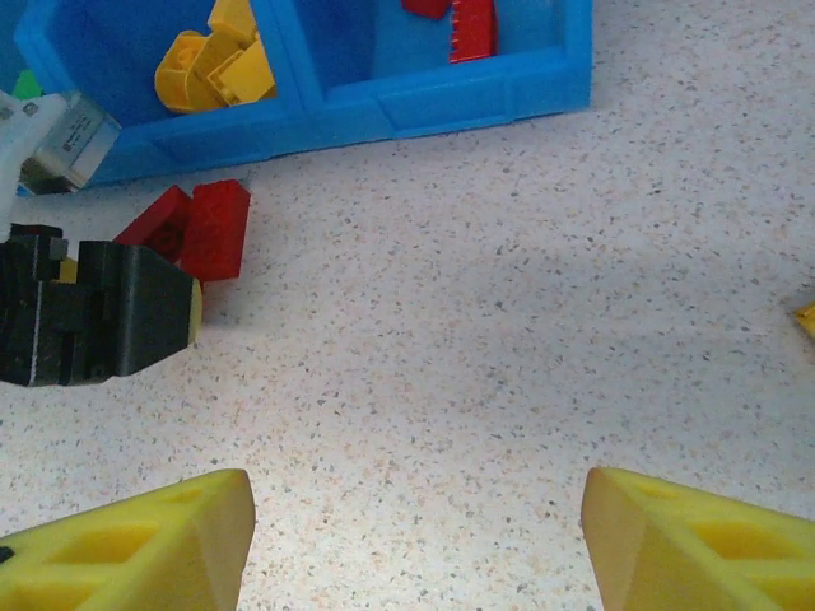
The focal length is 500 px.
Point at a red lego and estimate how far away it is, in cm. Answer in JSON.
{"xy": [474, 41], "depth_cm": 29.0}
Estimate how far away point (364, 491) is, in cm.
25.0
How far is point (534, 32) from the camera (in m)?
0.318
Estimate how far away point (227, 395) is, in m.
0.293
